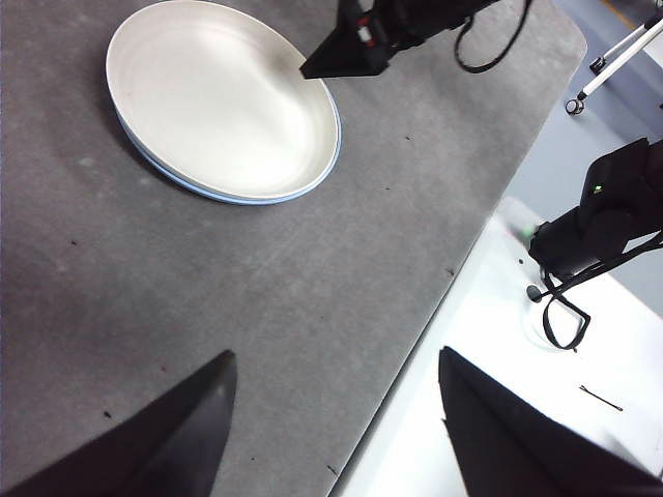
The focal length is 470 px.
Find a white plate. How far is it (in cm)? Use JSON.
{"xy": [223, 98], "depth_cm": 43.6}
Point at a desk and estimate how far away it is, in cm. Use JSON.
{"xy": [208, 291], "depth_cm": 36.0}
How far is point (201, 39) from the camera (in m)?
0.450
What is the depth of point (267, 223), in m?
0.407
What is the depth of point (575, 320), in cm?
51.1
